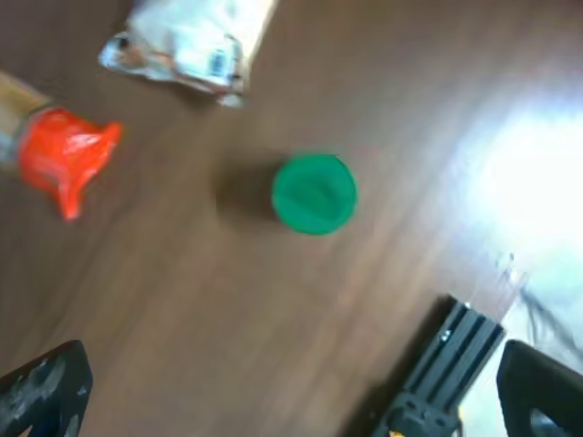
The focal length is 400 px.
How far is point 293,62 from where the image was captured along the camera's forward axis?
0.379 m

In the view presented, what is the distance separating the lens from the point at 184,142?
38.8 centimetres

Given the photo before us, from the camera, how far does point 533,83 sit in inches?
14.80

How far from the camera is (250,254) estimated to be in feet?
1.300

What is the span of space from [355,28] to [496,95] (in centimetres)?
15.2

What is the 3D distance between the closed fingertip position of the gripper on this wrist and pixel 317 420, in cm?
36.3

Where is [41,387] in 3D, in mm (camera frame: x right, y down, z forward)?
(-49, 33, 77)

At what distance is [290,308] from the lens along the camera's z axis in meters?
0.401

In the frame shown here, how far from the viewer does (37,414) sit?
0.077m

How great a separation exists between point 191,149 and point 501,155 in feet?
1.000

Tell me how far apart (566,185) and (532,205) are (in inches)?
1.53

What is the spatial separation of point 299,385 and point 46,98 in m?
0.373

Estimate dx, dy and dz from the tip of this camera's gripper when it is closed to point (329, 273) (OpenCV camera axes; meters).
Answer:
(0.037, 0.021, 0.302)

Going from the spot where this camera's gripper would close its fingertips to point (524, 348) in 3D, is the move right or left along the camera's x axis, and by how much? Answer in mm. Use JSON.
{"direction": "right", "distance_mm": 50}

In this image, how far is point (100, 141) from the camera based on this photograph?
36.7 centimetres

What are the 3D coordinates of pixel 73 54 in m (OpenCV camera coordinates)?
(-0.211, -0.160, 0.382)

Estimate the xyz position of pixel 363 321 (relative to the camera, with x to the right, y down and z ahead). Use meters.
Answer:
(0.074, 0.105, 0.401)

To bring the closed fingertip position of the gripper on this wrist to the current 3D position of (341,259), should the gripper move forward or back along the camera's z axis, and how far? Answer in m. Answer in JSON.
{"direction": "forward", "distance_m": 0.300}

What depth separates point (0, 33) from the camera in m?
0.382

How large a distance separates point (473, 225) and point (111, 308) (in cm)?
37.6

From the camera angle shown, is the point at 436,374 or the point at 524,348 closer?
the point at 524,348

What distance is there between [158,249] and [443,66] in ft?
1.093

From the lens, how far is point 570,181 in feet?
1.258

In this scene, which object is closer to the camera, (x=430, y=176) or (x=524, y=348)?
(x=524, y=348)

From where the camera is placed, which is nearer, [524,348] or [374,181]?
[524,348]
